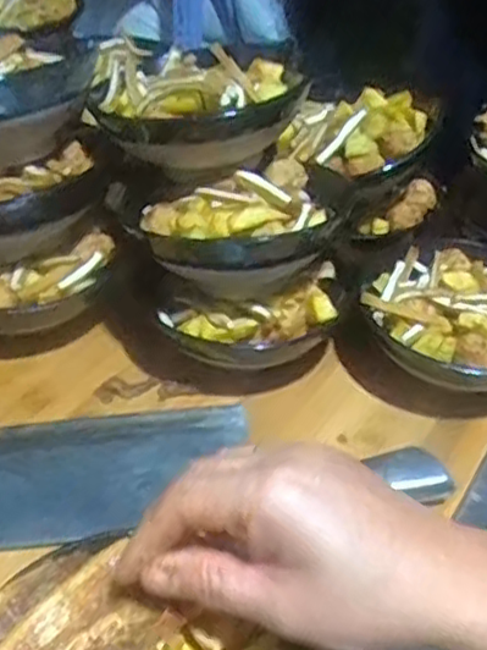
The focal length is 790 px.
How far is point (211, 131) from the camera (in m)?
0.46
